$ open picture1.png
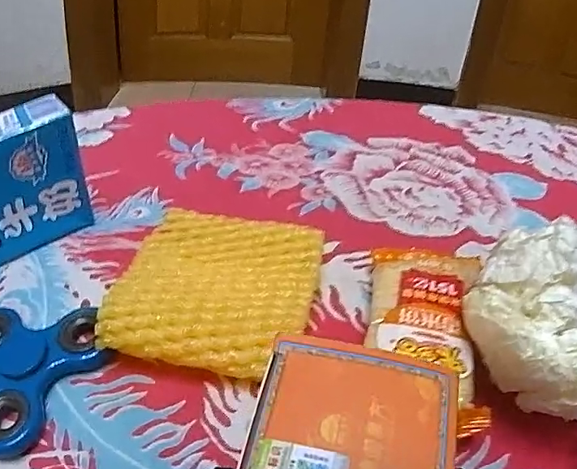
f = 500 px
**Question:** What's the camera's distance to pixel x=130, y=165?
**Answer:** About 29.5 cm.

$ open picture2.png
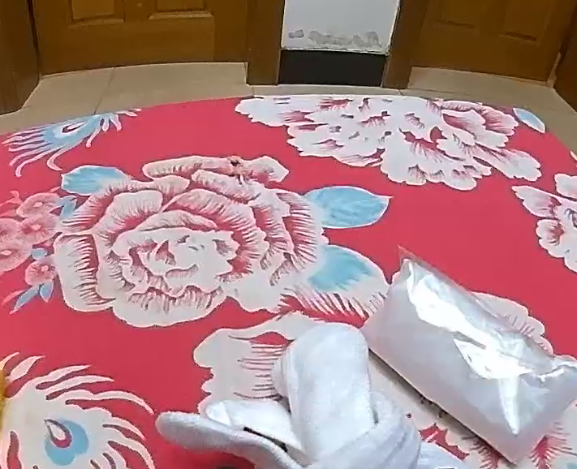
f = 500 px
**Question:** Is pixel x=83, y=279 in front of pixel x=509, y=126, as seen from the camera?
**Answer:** Yes.

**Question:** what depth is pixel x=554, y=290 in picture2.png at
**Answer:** About 19.8 cm.

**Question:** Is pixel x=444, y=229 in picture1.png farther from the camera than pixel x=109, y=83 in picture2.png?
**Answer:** No.

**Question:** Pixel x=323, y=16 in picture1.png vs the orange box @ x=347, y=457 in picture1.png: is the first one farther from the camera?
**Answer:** Yes.

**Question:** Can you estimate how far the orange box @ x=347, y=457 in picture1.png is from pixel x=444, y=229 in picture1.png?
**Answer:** About 18.7 cm.

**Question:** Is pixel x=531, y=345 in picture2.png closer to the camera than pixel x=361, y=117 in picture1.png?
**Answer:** Yes.

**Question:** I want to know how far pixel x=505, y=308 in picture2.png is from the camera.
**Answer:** About 18.7 cm.

